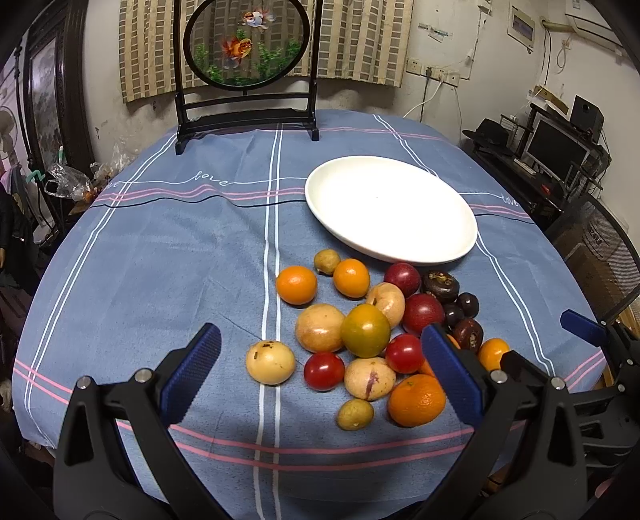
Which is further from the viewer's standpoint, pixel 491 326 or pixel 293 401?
pixel 491 326

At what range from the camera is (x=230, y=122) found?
53.0cm

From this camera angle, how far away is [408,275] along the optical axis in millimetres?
228

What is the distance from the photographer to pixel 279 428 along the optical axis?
0.484 ft

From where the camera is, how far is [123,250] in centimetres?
26.0

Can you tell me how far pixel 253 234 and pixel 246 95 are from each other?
43.2 centimetres

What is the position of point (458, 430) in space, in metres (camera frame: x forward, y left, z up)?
(0.142, -0.117, -0.148)

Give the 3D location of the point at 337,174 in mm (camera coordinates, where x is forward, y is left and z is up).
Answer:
(383, -29, 129)

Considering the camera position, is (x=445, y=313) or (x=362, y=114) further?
(x=362, y=114)

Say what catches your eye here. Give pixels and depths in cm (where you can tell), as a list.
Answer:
- green-orange fruit (365,329): 17.1 cm
- monitor (556,147)
- black stand (246,80): 46.7 cm
- empty white plate (392,208): 35.4 cm

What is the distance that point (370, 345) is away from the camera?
0.559 feet

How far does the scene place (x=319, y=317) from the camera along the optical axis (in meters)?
0.195

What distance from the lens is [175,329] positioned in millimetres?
200

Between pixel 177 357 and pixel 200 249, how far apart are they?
22.4 centimetres

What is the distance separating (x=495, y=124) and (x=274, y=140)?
1225mm

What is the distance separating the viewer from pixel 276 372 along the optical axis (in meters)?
0.164

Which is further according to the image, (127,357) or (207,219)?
(207,219)

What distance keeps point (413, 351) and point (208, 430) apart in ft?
0.551
